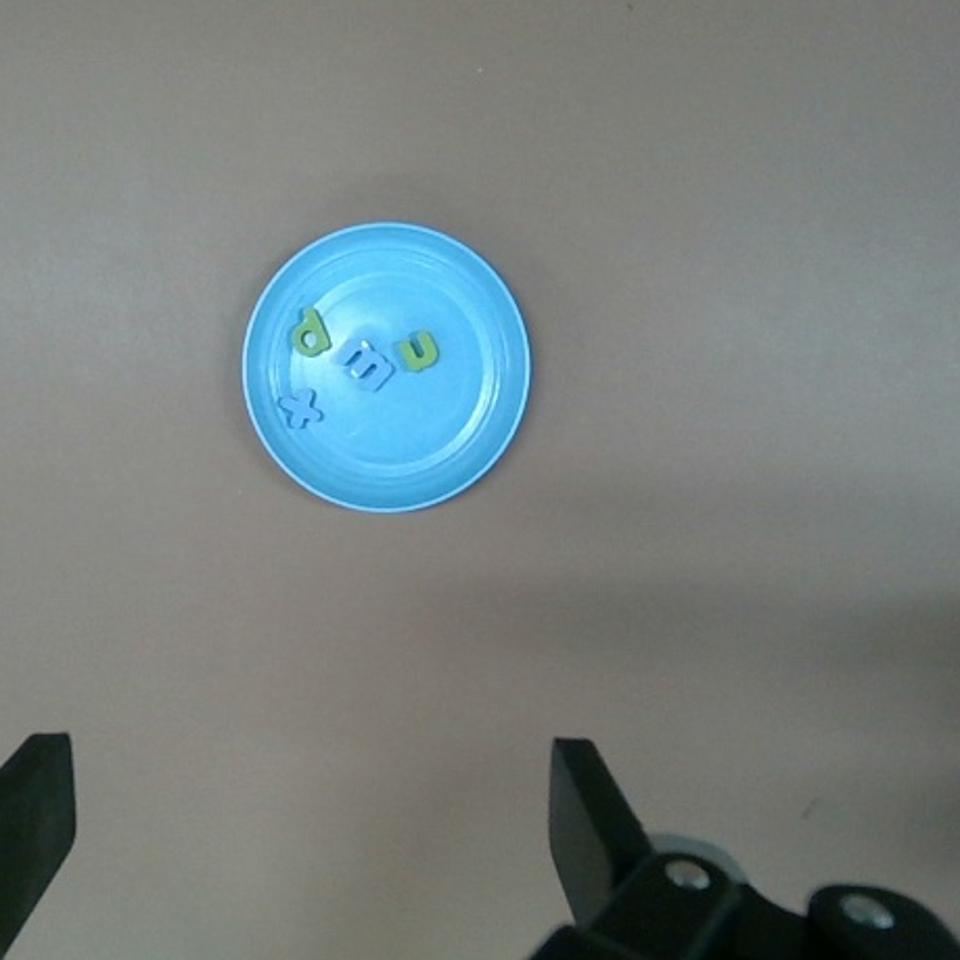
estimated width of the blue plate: 20 cm
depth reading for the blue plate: 58 cm
